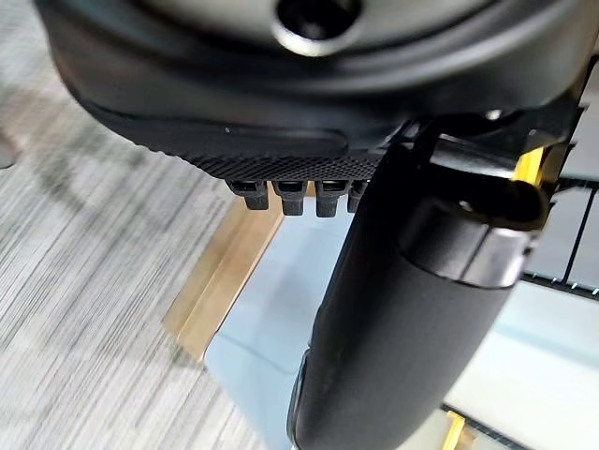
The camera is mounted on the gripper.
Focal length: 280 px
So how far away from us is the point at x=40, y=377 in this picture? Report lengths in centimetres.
55.7 centimetres.
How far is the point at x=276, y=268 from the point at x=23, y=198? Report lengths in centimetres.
44.4 centimetres.
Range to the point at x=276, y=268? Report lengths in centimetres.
54.4 centimetres.
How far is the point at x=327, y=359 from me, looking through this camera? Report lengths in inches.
2.9 inches.
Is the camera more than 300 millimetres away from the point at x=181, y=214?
Yep.
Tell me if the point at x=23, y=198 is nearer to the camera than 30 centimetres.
Nope.
